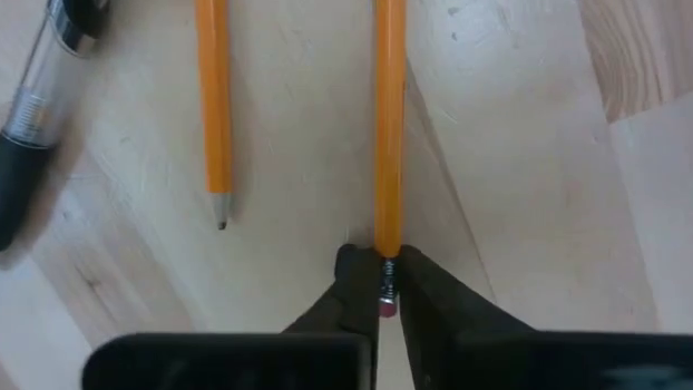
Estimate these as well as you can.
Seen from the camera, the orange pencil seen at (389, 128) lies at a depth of 78 mm.
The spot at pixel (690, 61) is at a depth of 74 mm.
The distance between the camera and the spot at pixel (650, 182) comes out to 81 mm.
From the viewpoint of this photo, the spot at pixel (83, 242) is 84 mm away.
